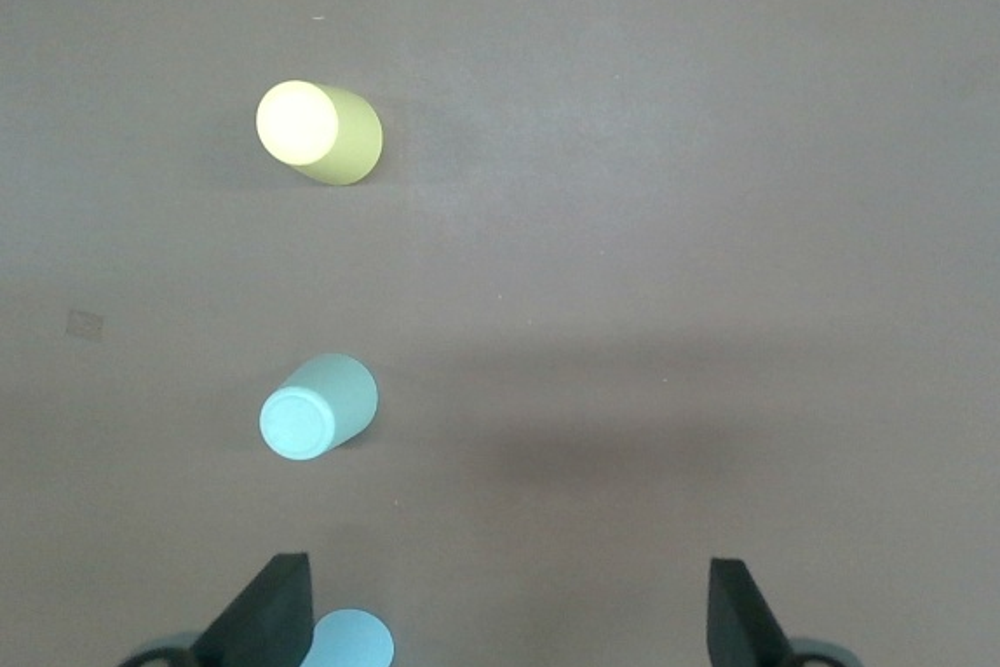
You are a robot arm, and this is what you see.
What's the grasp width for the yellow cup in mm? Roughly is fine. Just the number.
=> 65
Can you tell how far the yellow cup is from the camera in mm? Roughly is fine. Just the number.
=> 454
